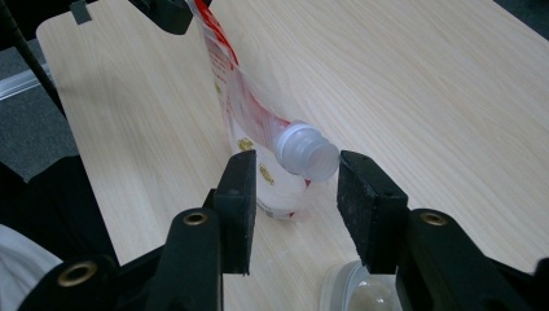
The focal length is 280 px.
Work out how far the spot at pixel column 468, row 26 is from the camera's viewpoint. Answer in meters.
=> 0.392 m.
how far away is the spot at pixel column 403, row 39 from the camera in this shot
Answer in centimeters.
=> 38.4 cm.
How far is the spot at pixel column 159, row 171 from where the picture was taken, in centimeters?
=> 31.2 cm.
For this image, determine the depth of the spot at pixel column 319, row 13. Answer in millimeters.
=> 405 mm.
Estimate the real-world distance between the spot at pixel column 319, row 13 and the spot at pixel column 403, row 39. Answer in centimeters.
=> 12.3 cm.
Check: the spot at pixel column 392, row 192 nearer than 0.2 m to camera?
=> Yes.
